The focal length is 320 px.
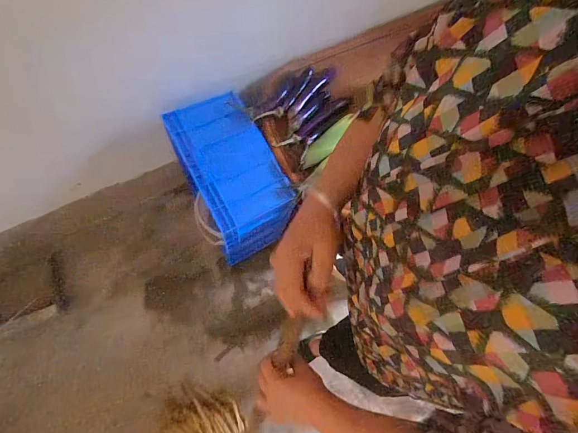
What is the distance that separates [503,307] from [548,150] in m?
0.092

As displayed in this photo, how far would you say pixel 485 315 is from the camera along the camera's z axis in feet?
0.653

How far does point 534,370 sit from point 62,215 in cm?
131.4

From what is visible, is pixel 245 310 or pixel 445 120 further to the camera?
pixel 245 310

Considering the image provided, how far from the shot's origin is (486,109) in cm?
20.7

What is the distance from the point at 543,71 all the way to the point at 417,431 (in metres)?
0.362

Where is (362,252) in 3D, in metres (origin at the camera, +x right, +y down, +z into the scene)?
(0.075, 0.036, 0.322)

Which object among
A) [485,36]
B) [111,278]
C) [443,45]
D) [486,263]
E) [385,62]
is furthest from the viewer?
[111,278]

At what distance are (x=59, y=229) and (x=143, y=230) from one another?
263mm

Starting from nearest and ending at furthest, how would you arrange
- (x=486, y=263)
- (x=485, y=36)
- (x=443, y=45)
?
(x=486, y=263) < (x=485, y=36) < (x=443, y=45)

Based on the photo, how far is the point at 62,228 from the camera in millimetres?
1108

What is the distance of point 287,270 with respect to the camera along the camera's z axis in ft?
1.100

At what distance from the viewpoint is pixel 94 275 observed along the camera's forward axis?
1137mm

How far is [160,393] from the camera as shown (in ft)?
3.591

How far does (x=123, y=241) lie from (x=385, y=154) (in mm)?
1154

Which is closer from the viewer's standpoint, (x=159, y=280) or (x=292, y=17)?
(x=292, y=17)

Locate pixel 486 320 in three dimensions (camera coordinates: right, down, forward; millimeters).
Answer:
(123, 65, 198)

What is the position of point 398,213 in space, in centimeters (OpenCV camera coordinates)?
(8.8, -0.2, 25.6)

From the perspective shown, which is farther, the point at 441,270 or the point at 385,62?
the point at 385,62

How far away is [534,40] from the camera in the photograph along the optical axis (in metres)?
0.189

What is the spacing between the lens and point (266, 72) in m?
0.975

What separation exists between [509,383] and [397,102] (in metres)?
0.231

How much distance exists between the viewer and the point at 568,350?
164 millimetres
